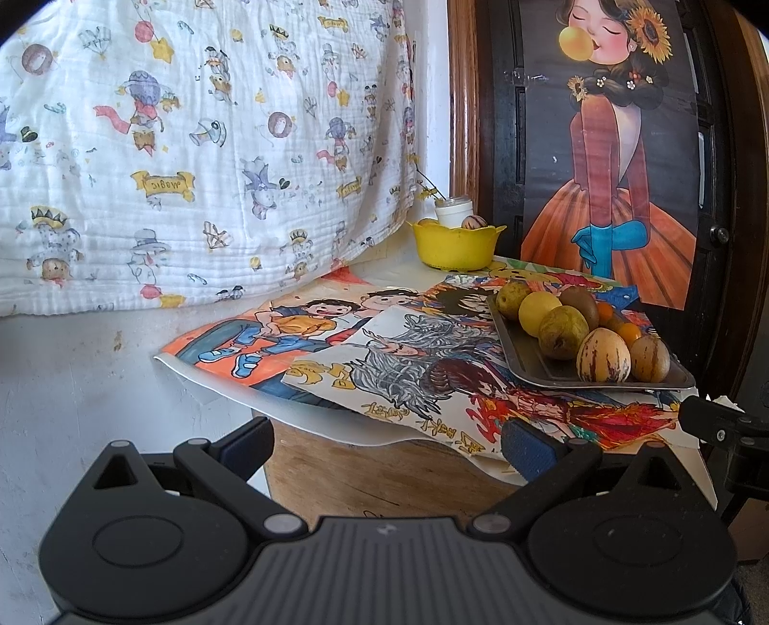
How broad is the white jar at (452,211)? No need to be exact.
8 cm

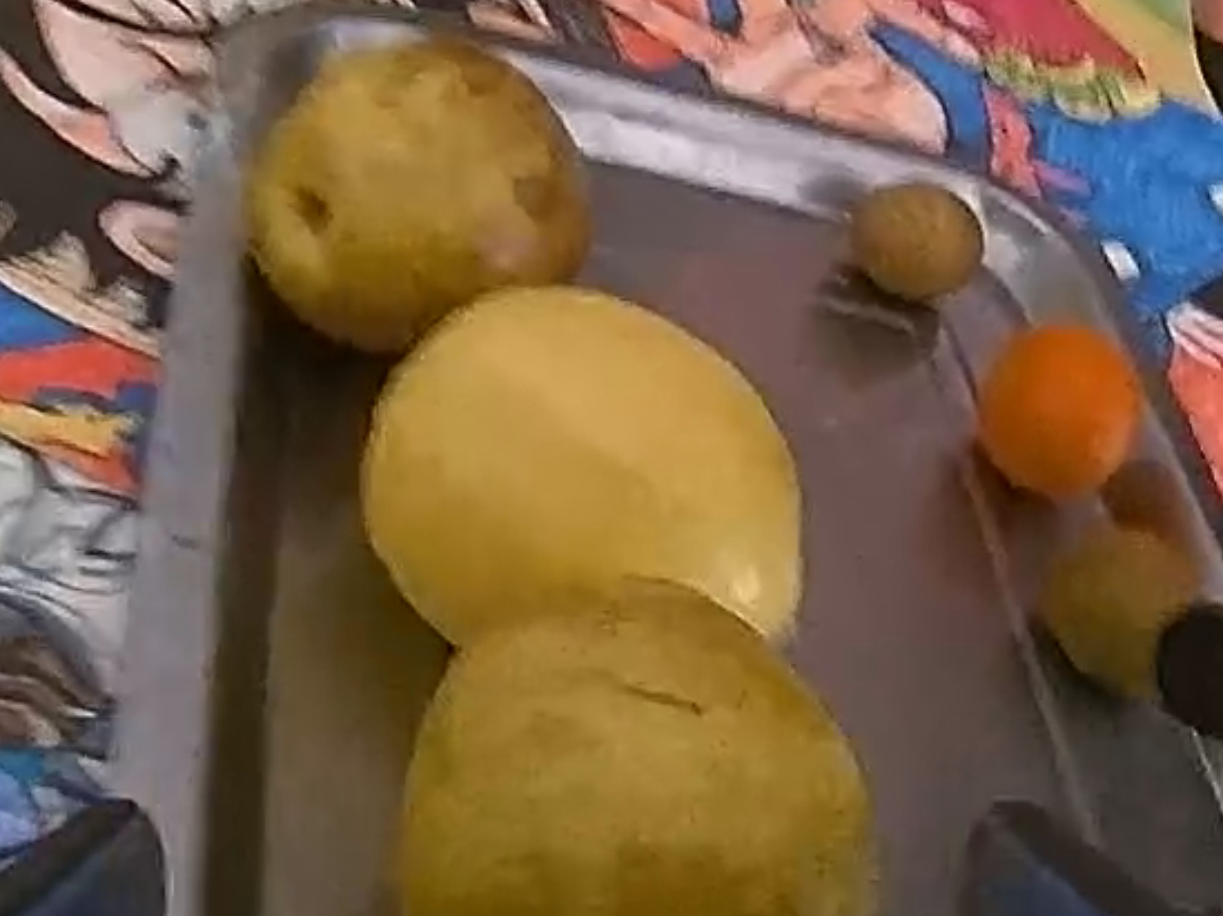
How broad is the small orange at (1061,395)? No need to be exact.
3 cm

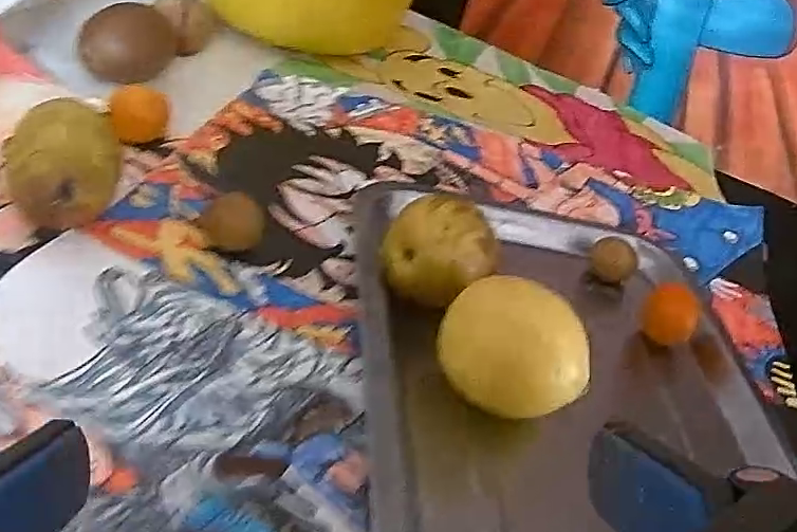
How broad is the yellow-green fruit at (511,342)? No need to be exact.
6 cm

